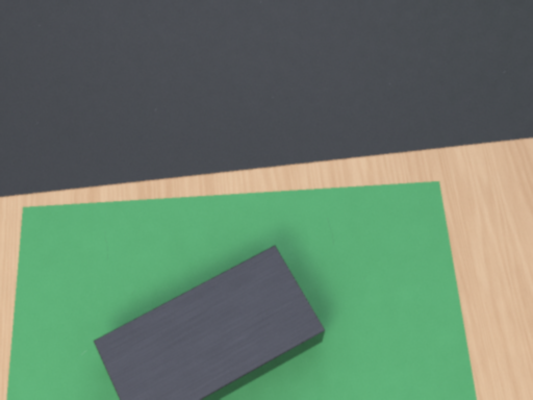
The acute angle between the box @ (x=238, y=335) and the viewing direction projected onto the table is 64 degrees.
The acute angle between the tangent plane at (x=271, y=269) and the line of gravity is 90 degrees.
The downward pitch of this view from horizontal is 67 degrees.
